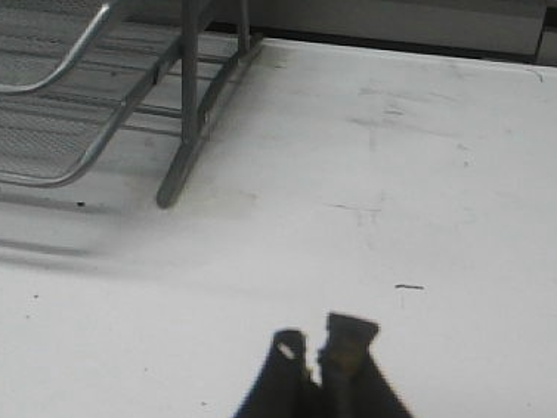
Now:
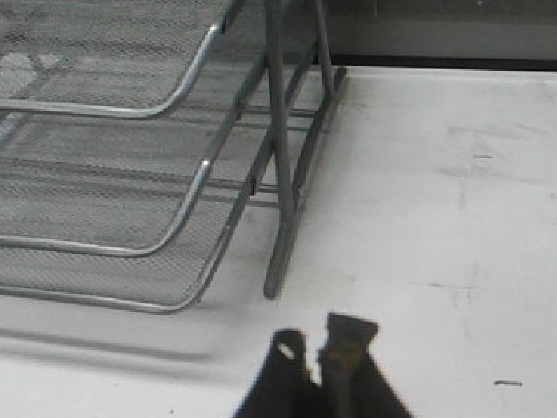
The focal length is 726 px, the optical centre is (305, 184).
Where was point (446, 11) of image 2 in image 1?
out of view
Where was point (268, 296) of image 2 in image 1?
[160, 205]
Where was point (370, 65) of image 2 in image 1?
[286, 38]
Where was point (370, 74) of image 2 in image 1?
[286, 45]
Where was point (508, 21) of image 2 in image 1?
[424, 0]
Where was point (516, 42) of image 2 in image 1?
[430, 23]
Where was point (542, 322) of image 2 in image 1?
[447, 241]
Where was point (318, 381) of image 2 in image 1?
on the gripper
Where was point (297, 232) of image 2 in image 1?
[199, 157]
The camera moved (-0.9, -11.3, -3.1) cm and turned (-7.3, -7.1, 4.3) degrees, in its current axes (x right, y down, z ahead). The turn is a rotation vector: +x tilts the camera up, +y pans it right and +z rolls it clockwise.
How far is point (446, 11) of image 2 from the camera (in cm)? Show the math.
In image 1: out of view, so can't triangulate
Depth ≈ 64.0 cm
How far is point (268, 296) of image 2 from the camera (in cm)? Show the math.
In image 1: (160, 205)
Lens distortion: small
With the camera's turn undone = (160, 205) rotated by (7.3, 7.1, -4.3) degrees = (250, 120)
Shift in y = 120 - 296 = -176 px
Pixels from centre = 120 - 184 = -64 px
Depth = (focal length × move down - pixels from centre × move ahead) / shift = (726 × (-11.3) - (-64) × (-3.1)) / (-176) = (-8203.8 - 198.4) / (-176) = -8402.2 / (-176) = 47.7 cm
